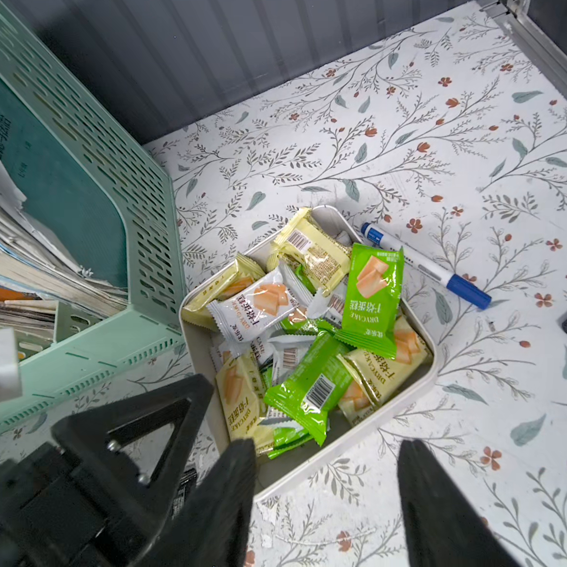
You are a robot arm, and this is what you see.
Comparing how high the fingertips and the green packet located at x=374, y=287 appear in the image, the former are lower.
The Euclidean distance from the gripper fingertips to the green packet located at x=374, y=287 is 18.0 cm.
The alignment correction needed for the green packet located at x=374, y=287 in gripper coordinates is 3.4 cm to the right and 4.3 cm down.
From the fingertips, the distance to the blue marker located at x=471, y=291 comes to 24.0 cm.
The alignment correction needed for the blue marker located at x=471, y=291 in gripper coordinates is 12.6 cm to the right and 6.0 cm down.
